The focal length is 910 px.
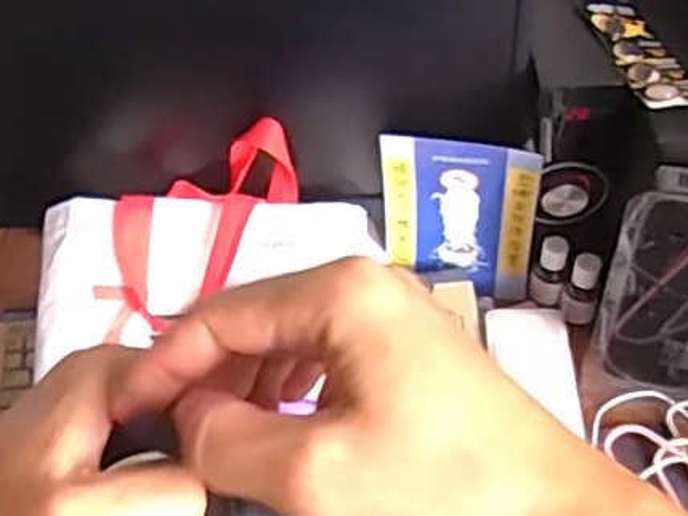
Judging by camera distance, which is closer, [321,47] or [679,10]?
[679,10]

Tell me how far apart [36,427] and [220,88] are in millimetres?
697

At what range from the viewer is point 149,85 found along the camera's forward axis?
0.941 meters

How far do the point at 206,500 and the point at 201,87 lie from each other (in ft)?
2.361

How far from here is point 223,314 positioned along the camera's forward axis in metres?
0.260

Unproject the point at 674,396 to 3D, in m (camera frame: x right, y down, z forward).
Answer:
(0.296, 0.124, 0.818)

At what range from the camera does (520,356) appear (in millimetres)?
836

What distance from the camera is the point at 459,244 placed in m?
0.888

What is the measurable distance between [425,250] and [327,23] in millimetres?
243

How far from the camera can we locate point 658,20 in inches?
32.27

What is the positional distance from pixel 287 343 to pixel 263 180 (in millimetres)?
599

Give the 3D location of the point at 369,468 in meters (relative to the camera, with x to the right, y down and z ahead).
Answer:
(0.006, 0.052, 0.225)

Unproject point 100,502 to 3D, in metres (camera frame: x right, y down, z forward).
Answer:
(-0.067, 0.068, 0.250)

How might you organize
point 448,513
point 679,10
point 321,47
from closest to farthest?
point 448,513 < point 679,10 < point 321,47

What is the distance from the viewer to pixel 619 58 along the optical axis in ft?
2.469

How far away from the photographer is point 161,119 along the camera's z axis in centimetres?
95.1

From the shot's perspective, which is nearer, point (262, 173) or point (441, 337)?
point (441, 337)

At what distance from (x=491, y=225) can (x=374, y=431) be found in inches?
25.80

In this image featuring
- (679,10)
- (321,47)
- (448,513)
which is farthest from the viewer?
(321,47)

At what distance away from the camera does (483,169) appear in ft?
2.648

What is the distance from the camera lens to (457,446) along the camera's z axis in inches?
8.99

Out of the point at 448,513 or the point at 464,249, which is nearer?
the point at 448,513

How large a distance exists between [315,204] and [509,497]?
2.118ft
